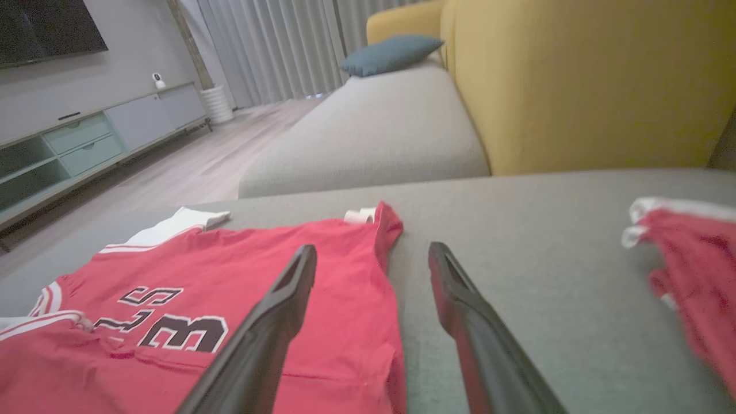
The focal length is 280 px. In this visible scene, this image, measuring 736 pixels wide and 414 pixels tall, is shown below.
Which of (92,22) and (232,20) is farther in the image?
(232,20)

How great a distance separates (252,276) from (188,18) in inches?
163.75

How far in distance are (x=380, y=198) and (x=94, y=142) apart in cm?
245.7

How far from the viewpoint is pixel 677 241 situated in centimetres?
15.3

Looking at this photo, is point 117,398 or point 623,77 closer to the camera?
point 117,398

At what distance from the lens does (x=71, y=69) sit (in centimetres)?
197.4

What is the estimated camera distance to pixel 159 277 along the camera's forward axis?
0.29m

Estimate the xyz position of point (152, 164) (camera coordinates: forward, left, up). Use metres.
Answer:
(2.301, 1.790, 0.543)

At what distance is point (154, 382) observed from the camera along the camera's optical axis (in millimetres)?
185

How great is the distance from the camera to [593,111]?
0.39m

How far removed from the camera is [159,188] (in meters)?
1.76

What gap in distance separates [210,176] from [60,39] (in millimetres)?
1565

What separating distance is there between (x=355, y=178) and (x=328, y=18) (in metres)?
3.42

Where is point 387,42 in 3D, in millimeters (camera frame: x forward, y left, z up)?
(1608, -107, 1076)

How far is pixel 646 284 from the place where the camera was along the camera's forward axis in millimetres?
189

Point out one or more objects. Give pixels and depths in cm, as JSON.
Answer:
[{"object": "low cabinet", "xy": [86, 138], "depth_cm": 180.2}]

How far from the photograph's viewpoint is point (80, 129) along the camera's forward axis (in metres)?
1.77

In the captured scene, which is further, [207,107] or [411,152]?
[207,107]
